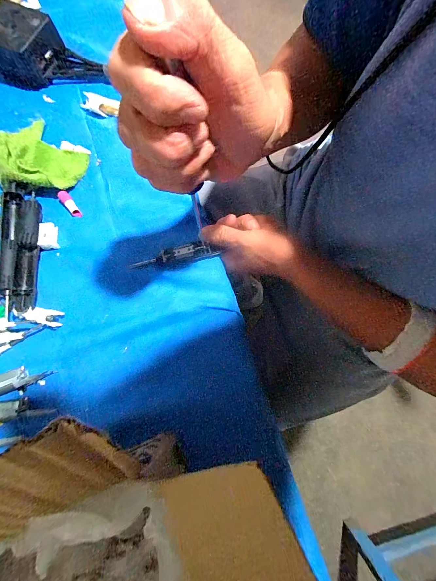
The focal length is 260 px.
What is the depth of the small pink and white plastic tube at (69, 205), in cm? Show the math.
Edges: (59, 190), (79, 217)
Actual span ≈ 4.1 cm
Span in the image = √((79 - 59)² + (217 - 190)²) = 34 px
Depth = focal length × actual span / span in the image = 260 × 4.1 / 34 = 31.4 cm
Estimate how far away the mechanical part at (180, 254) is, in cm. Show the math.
Edges: (131, 268), (213, 247)
Actual span ≈ 10.1 cm
Span in the image = √((213 - 131)² + (268 - 247)²) = 85 px
Depth = focal length × actual span / span in the image = 260 × 10.1 / 85 = 30.9 cm
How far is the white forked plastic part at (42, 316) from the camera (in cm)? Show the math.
Edges: (13, 311), (62, 323)
Actual span ≈ 5.6 cm
Span in the image = √((62 - 13)² + (323 - 311)²) = 50 px
Depth = focal length × actual span / span in the image = 260 × 5.6 / 50 = 29.1 cm
